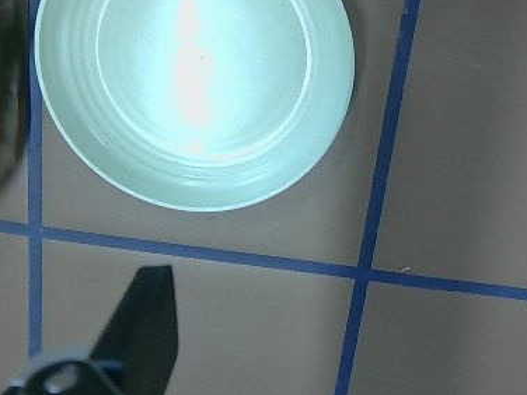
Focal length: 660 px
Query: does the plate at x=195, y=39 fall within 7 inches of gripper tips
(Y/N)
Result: N
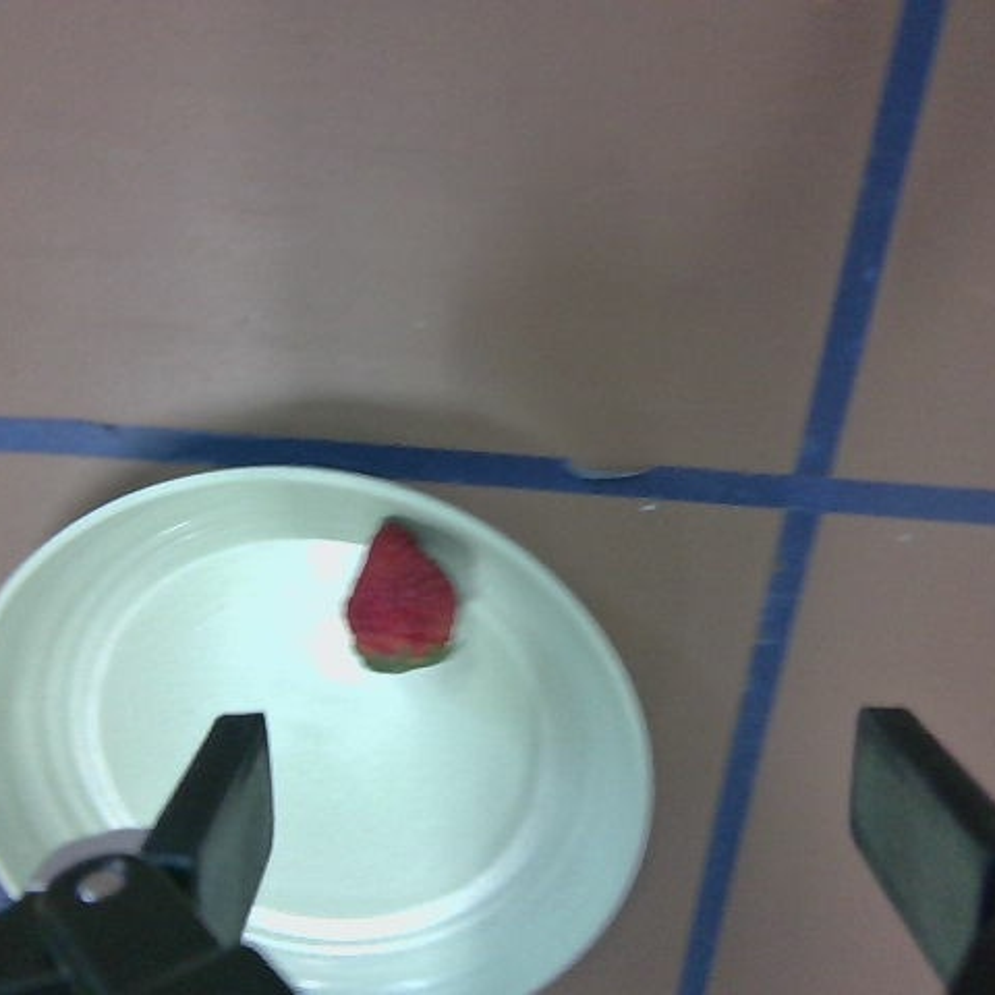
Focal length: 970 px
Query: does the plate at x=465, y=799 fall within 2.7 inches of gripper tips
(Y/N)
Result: N
